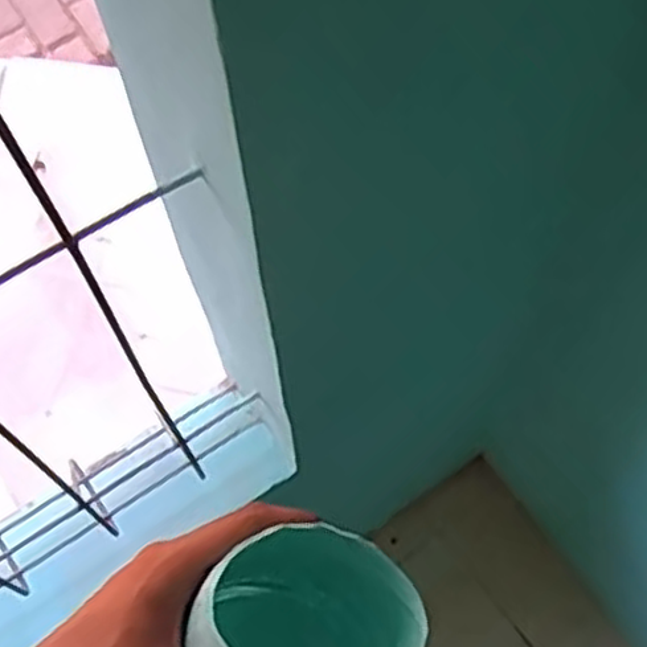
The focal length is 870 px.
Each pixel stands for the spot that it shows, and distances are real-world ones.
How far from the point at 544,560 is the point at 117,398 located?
91.4 centimetres

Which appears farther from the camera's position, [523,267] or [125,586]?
[523,267]

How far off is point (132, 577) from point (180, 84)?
25.1 centimetres

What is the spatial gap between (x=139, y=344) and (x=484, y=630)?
91.4cm

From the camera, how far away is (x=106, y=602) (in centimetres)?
36.6

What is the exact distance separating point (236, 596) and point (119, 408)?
4.722ft

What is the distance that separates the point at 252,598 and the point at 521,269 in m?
0.546

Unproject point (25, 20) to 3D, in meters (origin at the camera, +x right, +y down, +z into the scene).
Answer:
(-0.737, -0.750, 2.213)

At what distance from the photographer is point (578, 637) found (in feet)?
4.612

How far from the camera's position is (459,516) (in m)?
1.477

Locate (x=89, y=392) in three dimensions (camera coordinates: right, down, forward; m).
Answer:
(-0.479, 0.142, 1.796)

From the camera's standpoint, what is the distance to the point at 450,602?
1.435 metres

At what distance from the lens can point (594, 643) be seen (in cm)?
139.7

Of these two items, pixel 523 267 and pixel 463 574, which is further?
pixel 463 574

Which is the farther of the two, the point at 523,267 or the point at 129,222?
the point at 129,222

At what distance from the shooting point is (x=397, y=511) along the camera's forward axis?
1520 mm

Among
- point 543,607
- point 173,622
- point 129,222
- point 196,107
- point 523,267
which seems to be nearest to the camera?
point 173,622

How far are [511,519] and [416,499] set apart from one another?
0.563ft

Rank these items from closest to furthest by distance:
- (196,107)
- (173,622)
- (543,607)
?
(173,622) < (196,107) < (543,607)

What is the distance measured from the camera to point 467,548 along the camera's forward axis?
57.09 inches

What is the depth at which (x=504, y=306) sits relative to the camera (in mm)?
947

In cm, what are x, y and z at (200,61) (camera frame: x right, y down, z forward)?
(-6.1, -12.9, 43.7)

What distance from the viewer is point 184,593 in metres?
0.361
